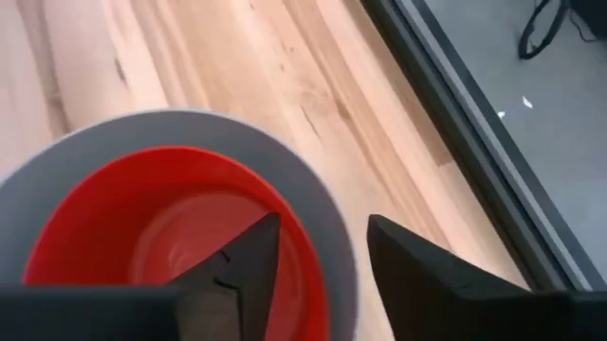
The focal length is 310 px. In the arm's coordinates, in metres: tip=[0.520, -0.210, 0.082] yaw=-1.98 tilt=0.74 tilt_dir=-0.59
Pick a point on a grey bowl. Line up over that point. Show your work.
Grey bowl: pixel (36, 186)
Where the gripper would land: (296, 251)
Offset right in the picture: about -0.112 m
Offset up in the picture: about 0.016 m
Picture right, in the arm's axes = (cos(yaw), sin(yaw)) = (cos(-1.98), sin(-1.98)) = (-0.398, -0.917)
Picture up, in the arm's axes = (-sin(yaw), cos(yaw)) = (0.917, -0.398)
Move = offset right * picture right + offset up * picture up = -0.112 * (-0.398, -0.917) + 0.016 * (0.917, -0.398) = (0.059, 0.096) m
New position = tip + move = (0.520, -0.210) + (0.059, 0.096) = (0.579, -0.114) m
Length of the move = sqrt(0.059^2 + 0.096^2) = 0.113 m
Lined up before moving (within 0.02 m)? 0.113 >= 0.02, so no
